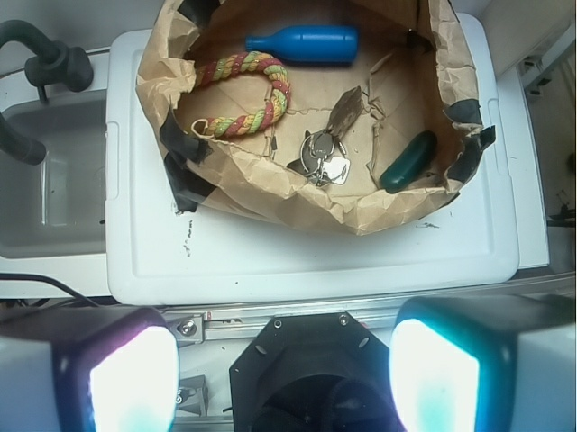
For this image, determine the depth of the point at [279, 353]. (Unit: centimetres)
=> Approximately 25.6 cm
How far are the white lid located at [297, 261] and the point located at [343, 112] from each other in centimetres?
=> Approximately 14.9 cm
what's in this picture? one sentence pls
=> A wrist camera looks down at an open brown paper bag on a white plastic surface, holding a blue bottle, a braided rope, a bunch of keys and a dark green object, with a grey sink to the left.
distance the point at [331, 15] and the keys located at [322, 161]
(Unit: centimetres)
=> Approximately 15.1 cm
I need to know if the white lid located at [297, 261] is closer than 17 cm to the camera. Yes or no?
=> No
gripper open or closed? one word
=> Open
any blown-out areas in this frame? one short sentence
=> Yes, the bright lights at the bottom left and bottom right are overexposed.
